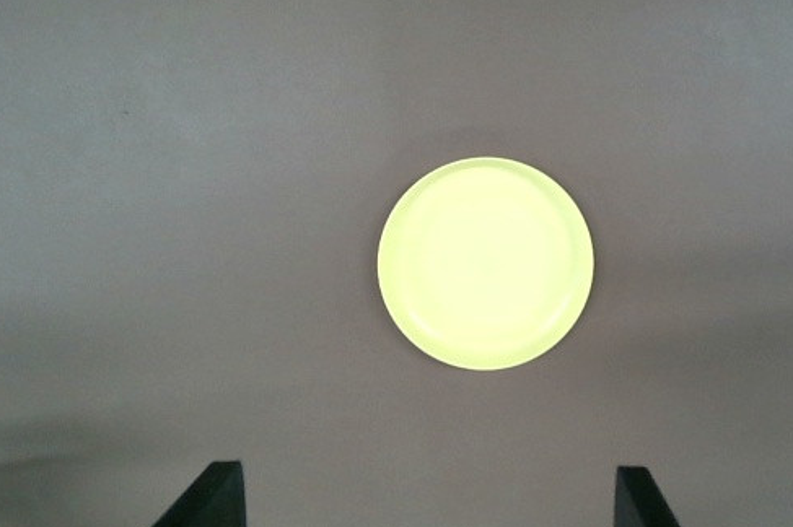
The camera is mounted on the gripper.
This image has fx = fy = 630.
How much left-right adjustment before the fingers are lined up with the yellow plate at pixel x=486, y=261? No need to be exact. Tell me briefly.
For the yellow plate: 2 centimeters right.

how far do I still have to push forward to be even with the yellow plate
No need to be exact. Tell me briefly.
Estimated 39 centimeters.

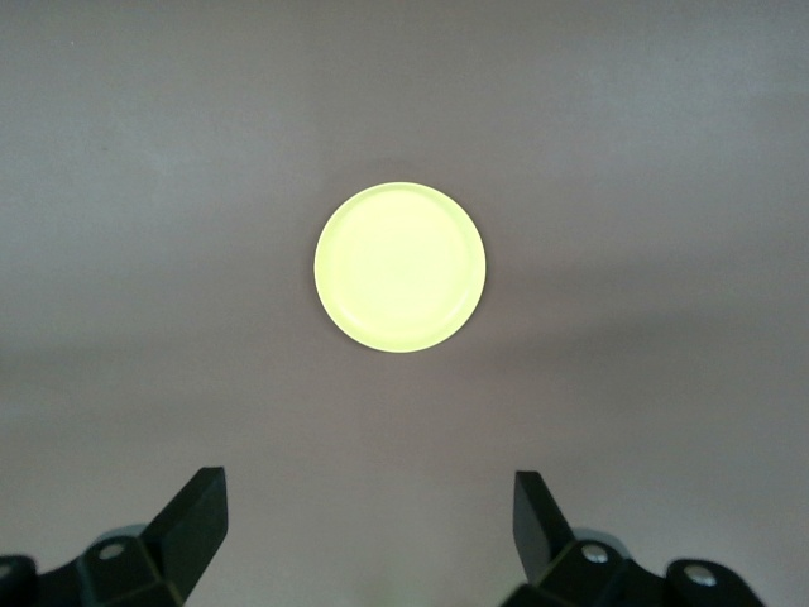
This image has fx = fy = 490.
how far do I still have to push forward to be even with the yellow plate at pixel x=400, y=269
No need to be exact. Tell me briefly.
Estimated 38 centimeters.

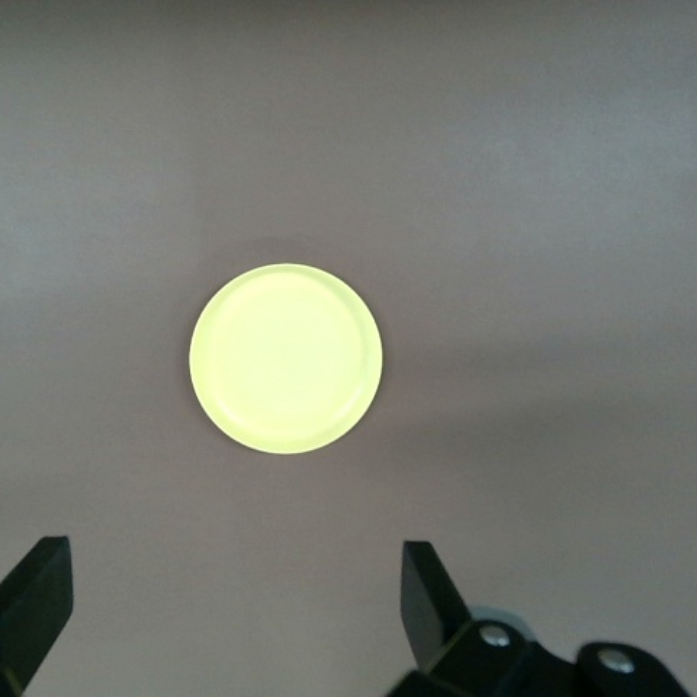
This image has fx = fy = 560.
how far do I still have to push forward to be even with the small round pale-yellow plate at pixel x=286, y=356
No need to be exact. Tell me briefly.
Estimated 39 centimeters.

